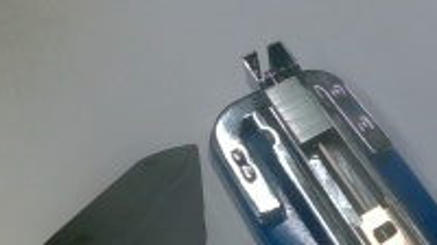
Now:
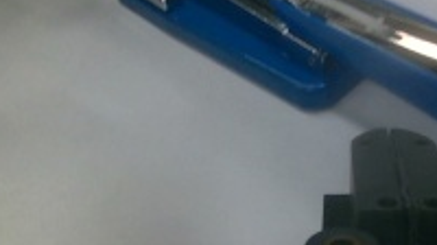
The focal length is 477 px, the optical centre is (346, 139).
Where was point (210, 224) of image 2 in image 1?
out of view
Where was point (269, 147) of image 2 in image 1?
out of view
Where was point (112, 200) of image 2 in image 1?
out of view
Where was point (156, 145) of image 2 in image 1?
out of view
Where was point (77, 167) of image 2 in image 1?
out of view
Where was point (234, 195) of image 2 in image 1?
out of view
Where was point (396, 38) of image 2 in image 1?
out of view
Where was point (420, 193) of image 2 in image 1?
on the gripper
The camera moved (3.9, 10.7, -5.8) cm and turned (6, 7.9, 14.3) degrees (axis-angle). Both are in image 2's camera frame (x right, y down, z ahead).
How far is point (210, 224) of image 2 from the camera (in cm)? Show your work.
Same point in image 1: out of view, so can't triangulate
Estimated depth ~ 15.1 cm
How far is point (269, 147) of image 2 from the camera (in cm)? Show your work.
Same point in image 1: out of view, so can't triangulate
Estimated depth ~ 16.9 cm
